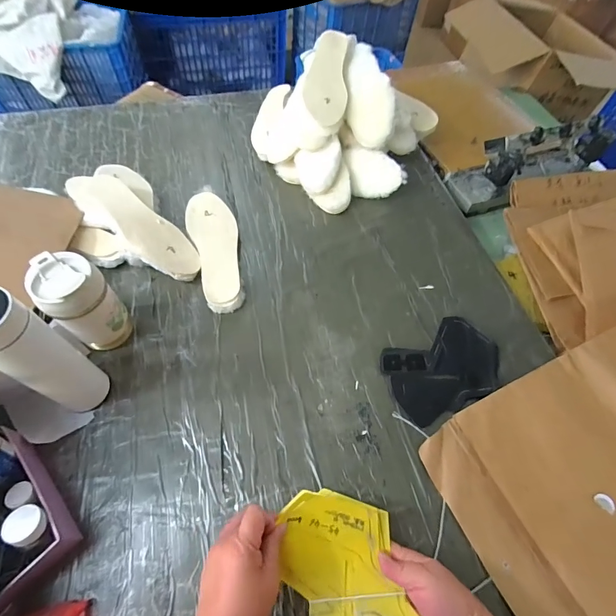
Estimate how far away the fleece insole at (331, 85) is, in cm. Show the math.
Opposite edges: (334, 30), (322, 127)
Real size ≈ 20.1 cm
Size in the image = sqrt((334 - 322)^2 + (127 - 30)^2) = 98 px
Focal length ≈ 360 px
Depth = focal length * real size / size in the image = 360 * 20.1 / 98 = 73.8 cm
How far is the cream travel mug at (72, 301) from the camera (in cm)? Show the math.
Opposite edges: (30, 259), (130, 336)
Real size ≈ 18.4 cm
Size in the image = sqrt((130 - 30)^2 + (336 - 259)^2) = 126 px
Depth = focal length * real size / size in the image = 360 * 18.4 / 126 = 52.6 cm
